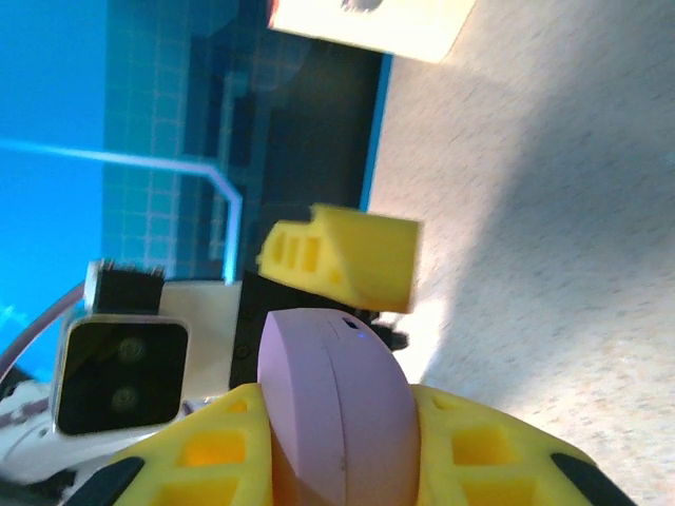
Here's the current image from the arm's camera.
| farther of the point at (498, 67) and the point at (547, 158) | the point at (498, 67) |
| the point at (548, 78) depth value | 32.3 centimetres |
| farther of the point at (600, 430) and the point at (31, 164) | the point at (31, 164) |
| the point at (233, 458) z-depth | 6.3 centimetres |
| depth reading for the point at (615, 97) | 26.8 centimetres |
